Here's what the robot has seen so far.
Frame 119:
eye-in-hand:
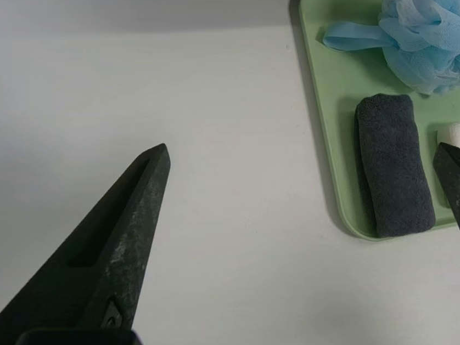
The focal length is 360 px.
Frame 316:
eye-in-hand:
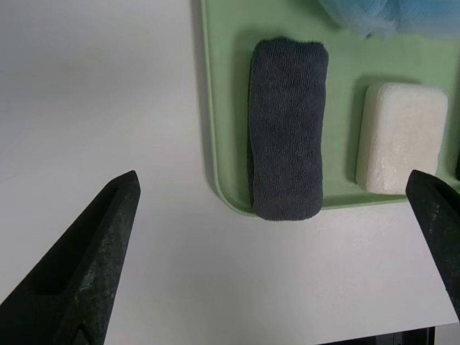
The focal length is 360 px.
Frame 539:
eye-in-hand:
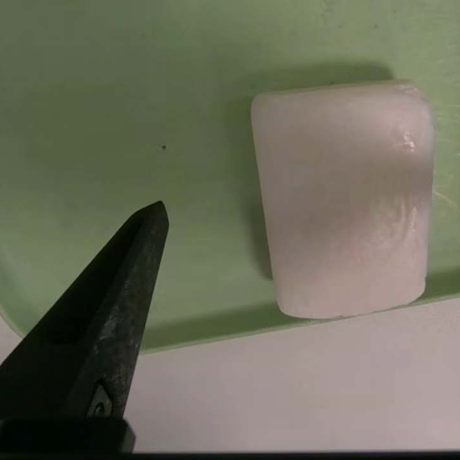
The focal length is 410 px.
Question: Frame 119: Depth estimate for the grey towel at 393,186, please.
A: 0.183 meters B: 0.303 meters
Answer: B

